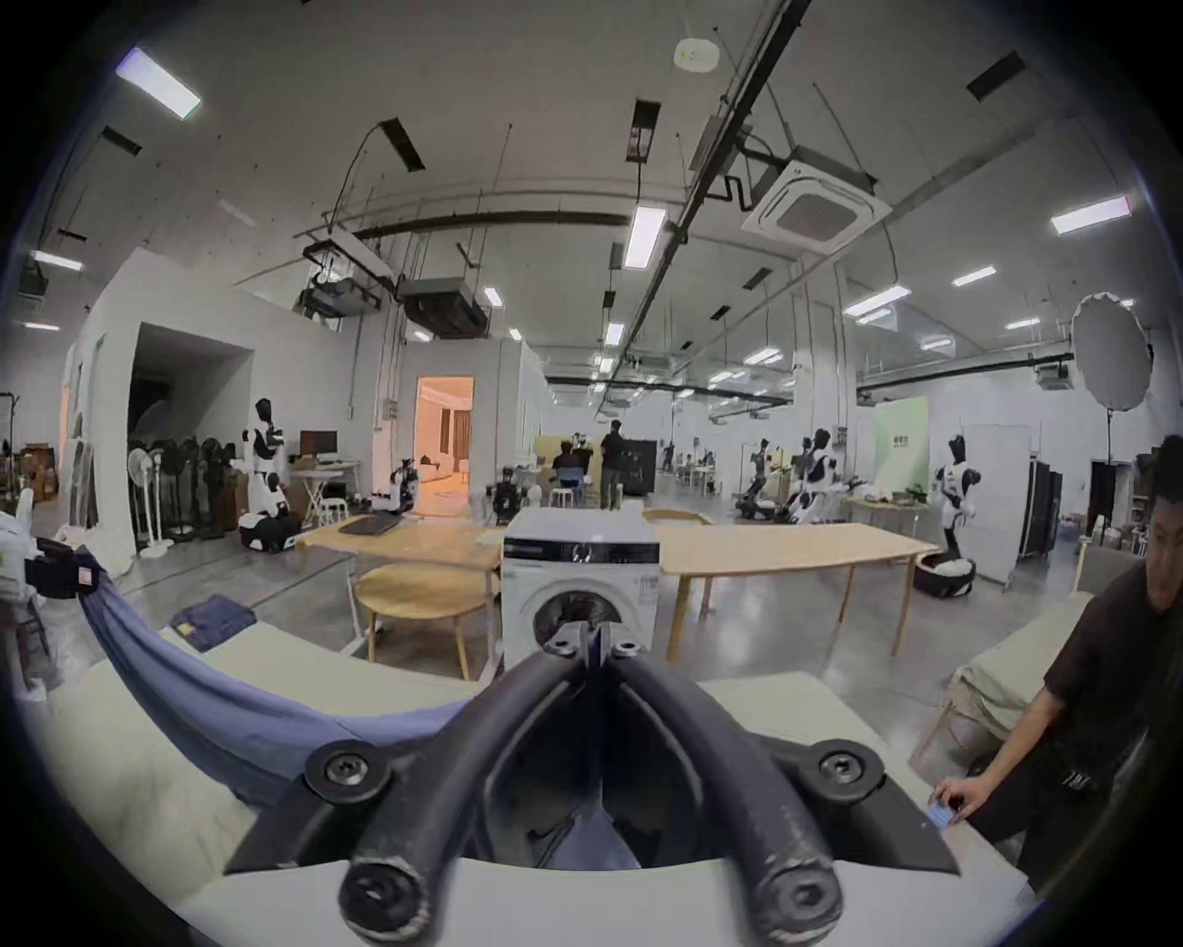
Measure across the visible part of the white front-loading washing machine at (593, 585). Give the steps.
Physical size ≈ 57.9 cm
Opposite edges: (501, 588), (657, 584)
Size in pixels = sqrt((657 - 501)^2 + (588 - 584)^2) = 156 px
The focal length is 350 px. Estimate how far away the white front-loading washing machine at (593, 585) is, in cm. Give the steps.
Distance from the camera = focal length * physical size / size in pixels = 350 * 57.9 / 156 = 129.9 cm
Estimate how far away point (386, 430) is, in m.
5.493
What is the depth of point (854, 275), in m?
4.997
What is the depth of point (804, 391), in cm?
560.4
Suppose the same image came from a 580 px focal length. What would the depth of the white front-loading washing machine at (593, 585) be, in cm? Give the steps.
Distance from the camera = focal length * physical size / size in pixels = 580 * 57.9 / 156 = 215.3 cm
